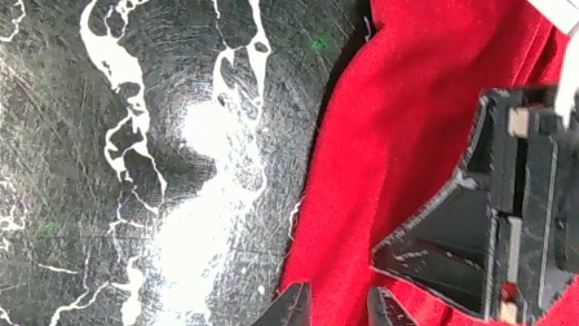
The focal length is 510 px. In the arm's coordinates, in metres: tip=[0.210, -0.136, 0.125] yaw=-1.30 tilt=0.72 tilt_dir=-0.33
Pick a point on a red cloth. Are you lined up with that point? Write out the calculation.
Red cloth: at (456, 35)
Spot straight below the gripper: (237, 211)
Gap right in the picture ≈ 0.121 m
Gap up in the picture ≈ 0.087 m
Picture right, in the arm's axes = (cos(yaw), sin(yaw)) = (cos(-1.30), sin(-1.30)) = (0.267, -0.964)
Picture up, in the arm's axes = (-sin(yaw), cos(yaw)) = (0.964, 0.267)
Move = gap right × picture right + gap up × picture up = 0.121 × (0.267, -0.964) + 0.087 × (0.964, 0.267) = (0.116, -0.093) m
Goal = tip + move = (0.210, -0.136) + (0.116, -0.093) = (0.326, -0.229) m
Distance to move = √(0.116² + (-0.093)²) = 0.149 m
Lined up (within 0.02 m)? 0.149 ≥ 0.02, so no
